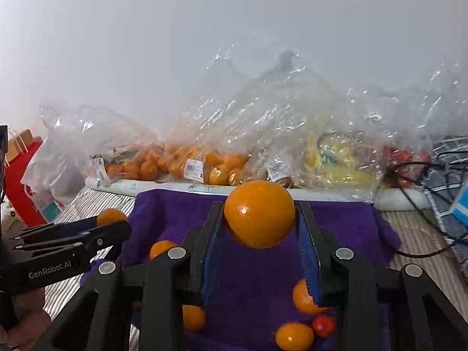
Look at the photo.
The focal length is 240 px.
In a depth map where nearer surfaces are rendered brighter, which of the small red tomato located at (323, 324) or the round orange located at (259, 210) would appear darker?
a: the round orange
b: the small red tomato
b
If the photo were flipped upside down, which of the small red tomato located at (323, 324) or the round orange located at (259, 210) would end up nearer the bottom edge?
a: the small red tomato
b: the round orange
b
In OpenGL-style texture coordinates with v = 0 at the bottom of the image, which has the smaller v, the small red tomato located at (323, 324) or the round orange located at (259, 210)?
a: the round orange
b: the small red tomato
b
